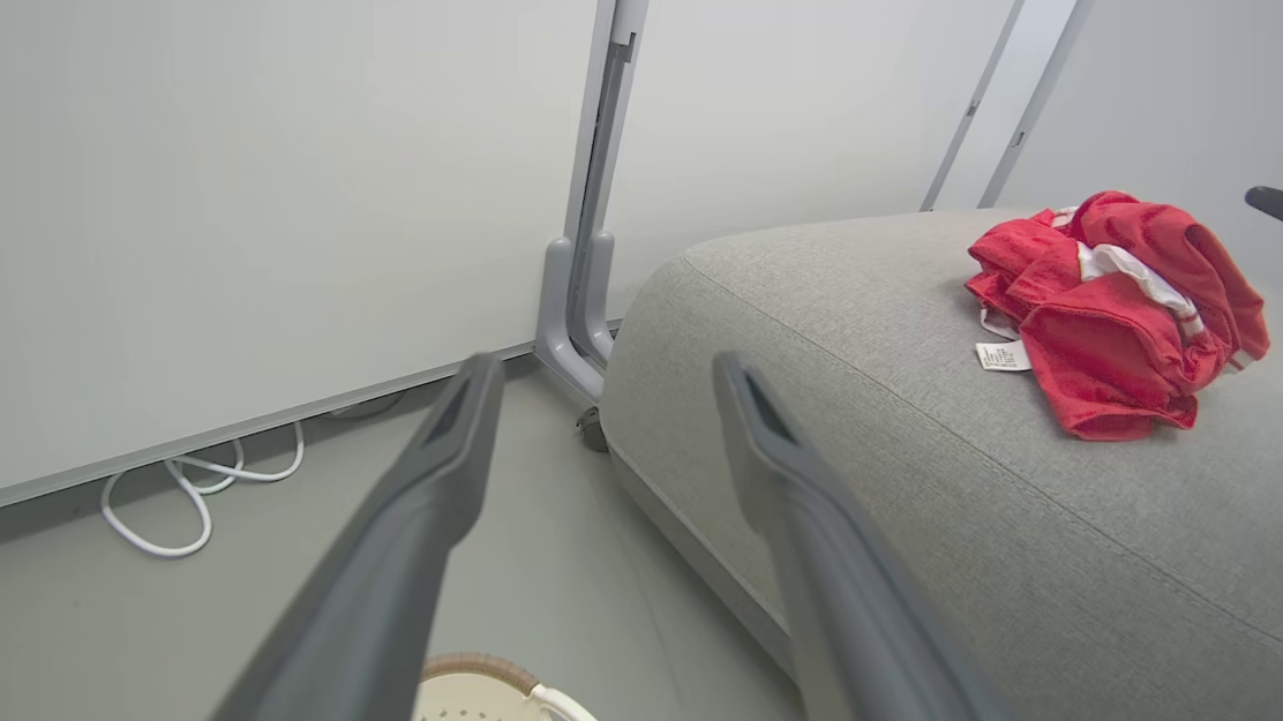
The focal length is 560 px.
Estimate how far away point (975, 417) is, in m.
0.36
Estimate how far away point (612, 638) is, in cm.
54.5
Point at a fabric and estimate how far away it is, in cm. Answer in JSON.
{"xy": [1135, 568], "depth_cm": 28.5}
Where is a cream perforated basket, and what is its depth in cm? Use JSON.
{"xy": [489, 710], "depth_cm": 36.0}
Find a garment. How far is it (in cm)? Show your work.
Location: (1125, 297)
Edges: (1033, 371), (1214, 236)
Span in pixels = √((1214 - 1033)² + (371 - 236)²) = 226 px
Physical span ≈ 14.5 cm
Distance from the camera = focal length × physical span / span in pixels = 560 × 14.5 / 226 = 35.9 cm
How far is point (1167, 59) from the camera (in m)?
1.02
